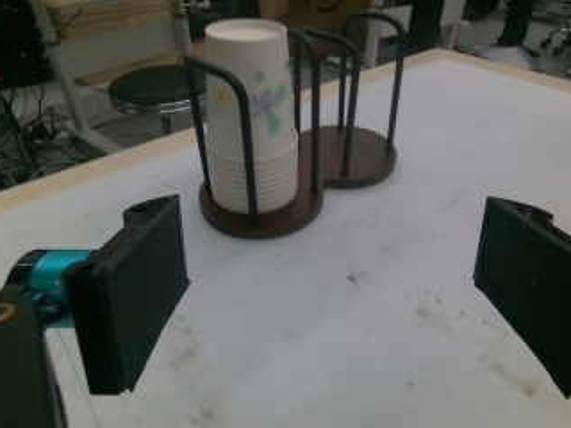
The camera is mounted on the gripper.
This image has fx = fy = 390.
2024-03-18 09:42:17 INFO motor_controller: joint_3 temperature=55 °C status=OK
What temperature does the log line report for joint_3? The log line reports a temperature of 55 °C for joint_3.
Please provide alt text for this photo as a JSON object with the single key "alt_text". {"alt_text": "A stack of floral-patterned cups in a dark holder with black rails, viewed between two black gripper fingers."}
Work out how far the point at (348, 159) is from the spot at pixel (75, 197). 243 millimetres
depth of the spot at pixel (270, 41) 239 millimetres
What's nearer the camera in this picture, the spot at pixel (289, 386) or the spot at pixel (379, 79)? The spot at pixel (289, 386)
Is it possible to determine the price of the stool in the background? No, the price of the stool cannot be determined from this photo.
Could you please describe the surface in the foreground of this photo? It is a white, flat surface with scattered dark smudges and a light wood-coloured edge.
Compute the depth of the point at (348, 159) in camera coordinates. 338 millimetres
